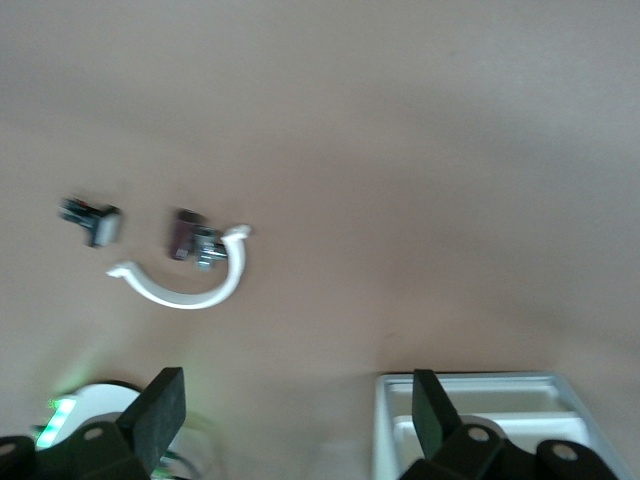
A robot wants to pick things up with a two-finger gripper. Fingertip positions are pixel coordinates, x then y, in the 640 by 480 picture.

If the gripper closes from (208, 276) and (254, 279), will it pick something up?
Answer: Yes

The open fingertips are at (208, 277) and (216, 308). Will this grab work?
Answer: Yes

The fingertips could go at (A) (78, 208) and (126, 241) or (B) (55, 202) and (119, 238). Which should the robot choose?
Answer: B

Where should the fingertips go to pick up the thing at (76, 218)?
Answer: [[87, 193], [99, 250]]

